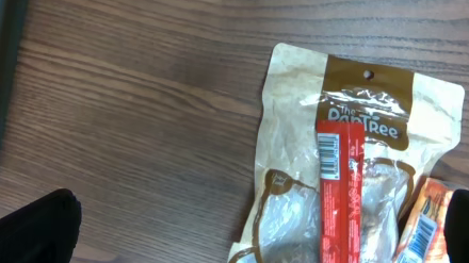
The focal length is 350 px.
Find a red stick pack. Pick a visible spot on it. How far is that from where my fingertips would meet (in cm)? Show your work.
Where the fingertips would meet: at (253, 209), depth ≈ 9.5 cm
Red stick pack: at (339, 134), depth ≈ 24.7 cm
Forward = object depth - fingertip depth = 24.7 - 9.5 = 15.2 cm
Right of the fingertips ≈ 5.9 cm
Down from the fingertips ≈ 0.0 cm
Straight-line distance = √(forward² + right² + down²) = √(15.2² + 5.9² + 0.0²) = 16.3 cm
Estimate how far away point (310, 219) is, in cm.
26.8
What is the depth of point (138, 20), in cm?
28.4
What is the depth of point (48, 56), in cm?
29.0
